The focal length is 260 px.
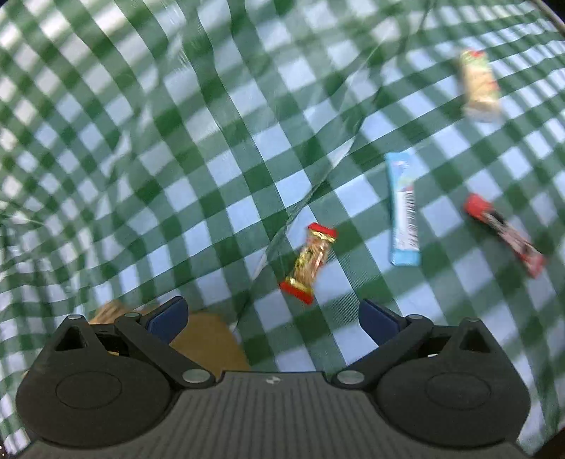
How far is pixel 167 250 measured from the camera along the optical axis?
0.30m

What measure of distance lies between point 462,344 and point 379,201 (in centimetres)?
17.6

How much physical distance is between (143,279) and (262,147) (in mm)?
216

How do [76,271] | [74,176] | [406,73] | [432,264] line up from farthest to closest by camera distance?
[76,271] > [74,176] > [406,73] > [432,264]

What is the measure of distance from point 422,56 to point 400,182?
197 mm

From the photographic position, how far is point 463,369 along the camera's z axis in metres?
0.05

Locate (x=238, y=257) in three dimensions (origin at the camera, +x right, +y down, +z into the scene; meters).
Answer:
(-0.037, 0.022, 0.262)

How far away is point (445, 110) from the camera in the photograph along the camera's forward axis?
0.22 m

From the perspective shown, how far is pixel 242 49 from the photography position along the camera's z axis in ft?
0.75

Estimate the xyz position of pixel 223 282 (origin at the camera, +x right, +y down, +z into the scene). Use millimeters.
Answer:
(-52, 48, 263)

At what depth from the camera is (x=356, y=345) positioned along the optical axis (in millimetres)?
200

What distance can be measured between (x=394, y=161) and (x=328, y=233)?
0.10 m

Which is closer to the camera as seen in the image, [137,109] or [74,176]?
[137,109]

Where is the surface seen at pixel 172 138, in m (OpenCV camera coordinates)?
(-0.109, -0.104, 0.252)

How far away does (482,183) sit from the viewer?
0.19 m

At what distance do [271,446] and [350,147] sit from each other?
0.26 m

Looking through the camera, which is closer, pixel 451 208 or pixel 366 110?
pixel 451 208

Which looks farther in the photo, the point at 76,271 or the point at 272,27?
the point at 76,271

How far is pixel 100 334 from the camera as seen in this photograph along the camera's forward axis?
77 mm

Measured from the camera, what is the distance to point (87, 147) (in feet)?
0.95

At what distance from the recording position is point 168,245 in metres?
0.30

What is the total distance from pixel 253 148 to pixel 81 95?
0.826 feet

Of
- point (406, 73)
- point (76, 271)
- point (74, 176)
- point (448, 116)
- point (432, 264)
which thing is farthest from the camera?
point (76, 271)
